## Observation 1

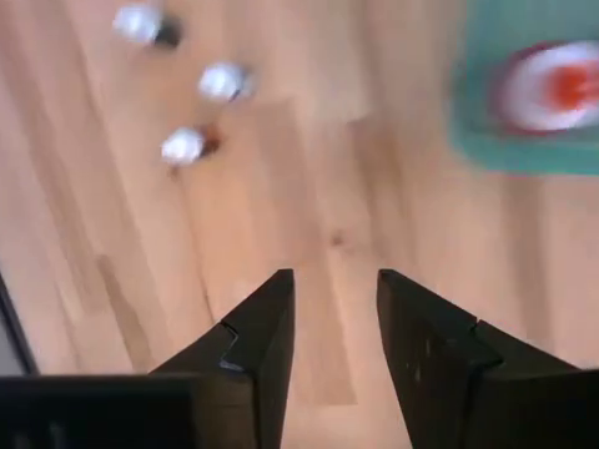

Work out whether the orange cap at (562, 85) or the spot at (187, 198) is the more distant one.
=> spot at (187, 198)
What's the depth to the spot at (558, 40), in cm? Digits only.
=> 20.7
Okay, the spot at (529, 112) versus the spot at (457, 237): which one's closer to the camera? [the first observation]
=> spot at (529, 112)
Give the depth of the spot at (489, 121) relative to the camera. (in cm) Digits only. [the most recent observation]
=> 22.5
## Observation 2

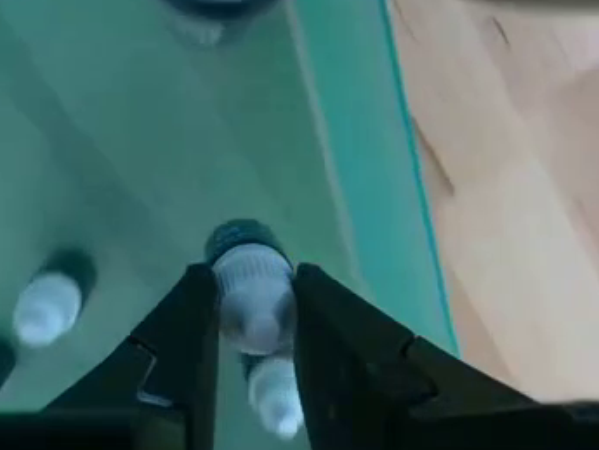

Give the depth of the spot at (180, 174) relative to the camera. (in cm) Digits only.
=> 19.0
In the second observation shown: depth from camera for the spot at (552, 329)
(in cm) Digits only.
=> 22.6
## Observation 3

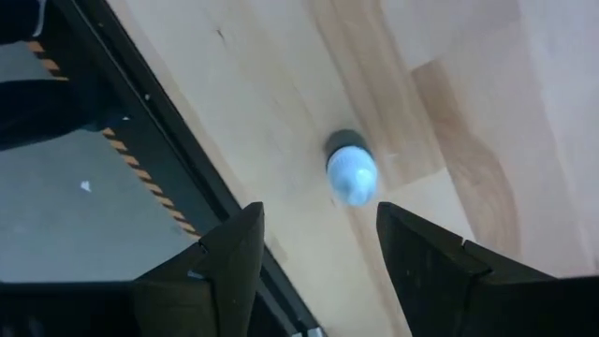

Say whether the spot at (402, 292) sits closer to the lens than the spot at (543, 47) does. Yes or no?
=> yes
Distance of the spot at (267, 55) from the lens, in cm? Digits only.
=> 12.5
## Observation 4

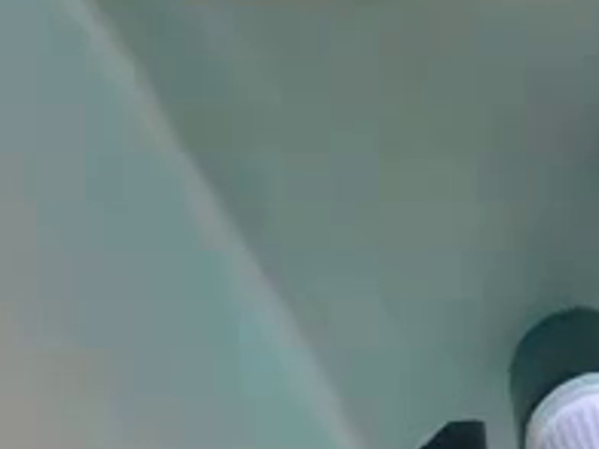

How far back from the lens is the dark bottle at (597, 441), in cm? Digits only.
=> 9.6
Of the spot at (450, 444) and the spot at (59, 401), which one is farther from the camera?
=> spot at (59, 401)
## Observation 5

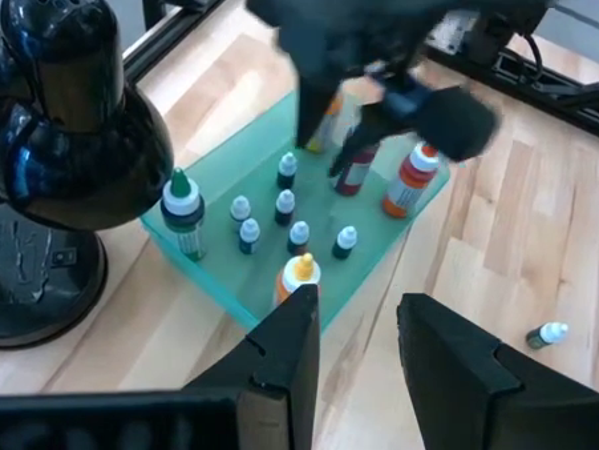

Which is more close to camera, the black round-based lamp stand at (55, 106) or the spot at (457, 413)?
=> spot at (457, 413)
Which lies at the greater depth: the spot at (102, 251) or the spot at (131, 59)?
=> spot at (131, 59)
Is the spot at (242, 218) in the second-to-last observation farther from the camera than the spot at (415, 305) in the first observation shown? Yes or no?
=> yes
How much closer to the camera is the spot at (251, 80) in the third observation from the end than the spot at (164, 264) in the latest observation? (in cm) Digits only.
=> 28.0
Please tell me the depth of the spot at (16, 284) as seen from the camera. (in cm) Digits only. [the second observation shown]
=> 18.8
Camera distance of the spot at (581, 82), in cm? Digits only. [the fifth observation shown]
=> 64.9
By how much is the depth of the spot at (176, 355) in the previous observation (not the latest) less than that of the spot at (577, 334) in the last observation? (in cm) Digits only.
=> 28.9
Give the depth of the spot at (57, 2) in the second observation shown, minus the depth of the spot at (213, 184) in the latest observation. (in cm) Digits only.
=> -28.8
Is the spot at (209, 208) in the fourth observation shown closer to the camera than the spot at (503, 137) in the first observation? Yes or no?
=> yes
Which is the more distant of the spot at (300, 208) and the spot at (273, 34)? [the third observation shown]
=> spot at (300, 208)
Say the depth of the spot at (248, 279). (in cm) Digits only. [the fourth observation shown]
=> 13.9
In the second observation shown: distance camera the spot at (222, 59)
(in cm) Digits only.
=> 18.4
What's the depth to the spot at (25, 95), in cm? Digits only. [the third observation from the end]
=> 13.7
